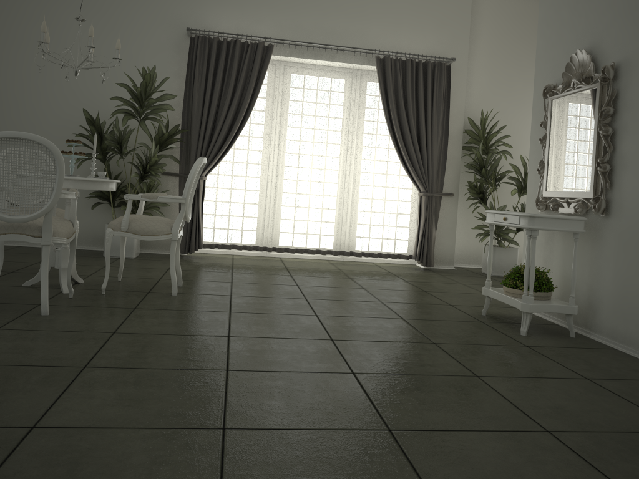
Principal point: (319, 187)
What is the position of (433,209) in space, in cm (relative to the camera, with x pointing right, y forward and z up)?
(141, 680, -27)

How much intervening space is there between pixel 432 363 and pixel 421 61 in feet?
15.4

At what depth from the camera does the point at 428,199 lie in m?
6.71

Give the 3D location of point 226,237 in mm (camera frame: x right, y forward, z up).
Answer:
(-1119, 6609, -606)

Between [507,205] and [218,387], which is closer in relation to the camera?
[218,387]

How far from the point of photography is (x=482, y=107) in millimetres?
7485

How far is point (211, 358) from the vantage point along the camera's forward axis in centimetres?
266

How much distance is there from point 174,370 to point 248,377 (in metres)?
0.33

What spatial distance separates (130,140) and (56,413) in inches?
196

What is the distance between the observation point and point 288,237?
6773 millimetres

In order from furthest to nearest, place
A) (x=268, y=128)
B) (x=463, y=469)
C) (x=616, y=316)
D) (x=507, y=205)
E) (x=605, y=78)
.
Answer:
(x=507, y=205), (x=268, y=128), (x=605, y=78), (x=616, y=316), (x=463, y=469)

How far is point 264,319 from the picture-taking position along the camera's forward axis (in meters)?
3.54

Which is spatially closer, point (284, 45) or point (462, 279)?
point (462, 279)

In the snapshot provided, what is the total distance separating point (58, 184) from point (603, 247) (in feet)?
11.4

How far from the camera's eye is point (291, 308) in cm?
395

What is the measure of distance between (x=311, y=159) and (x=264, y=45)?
1.49 metres

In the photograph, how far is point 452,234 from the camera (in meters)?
7.10

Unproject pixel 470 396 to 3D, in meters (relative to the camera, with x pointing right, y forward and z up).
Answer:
(0.65, 2.38, -0.90)

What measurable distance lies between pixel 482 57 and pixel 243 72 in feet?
10.8

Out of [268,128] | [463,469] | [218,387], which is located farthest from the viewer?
[268,128]

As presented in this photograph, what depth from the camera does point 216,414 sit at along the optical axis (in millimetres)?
2002

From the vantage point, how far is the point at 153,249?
6543mm

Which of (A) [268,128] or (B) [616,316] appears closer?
(B) [616,316]
